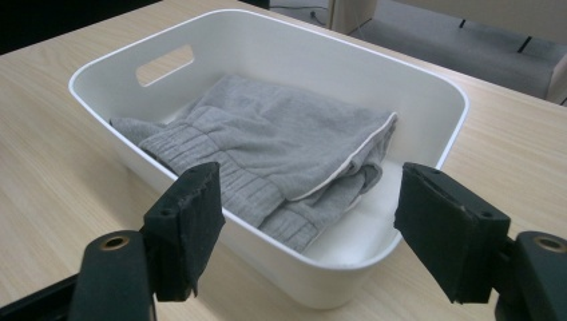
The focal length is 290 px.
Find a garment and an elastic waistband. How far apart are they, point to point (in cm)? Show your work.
Garment: pixel (281, 146), depth ≈ 26.8 cm
Elastic waistband: pixel (228, 177), depth ≈ 22.9 cm
Difference across the image ≈ 4.9 cm
Depth difference = 26.8 - 22.9 = 3.9 cm
Total distance = √(difference across the image² + depth difference²) = √(4.9² + 3.9²) = 6.3 cm
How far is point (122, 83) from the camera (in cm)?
27.2
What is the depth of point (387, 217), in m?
0.26
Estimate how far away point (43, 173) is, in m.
0.29
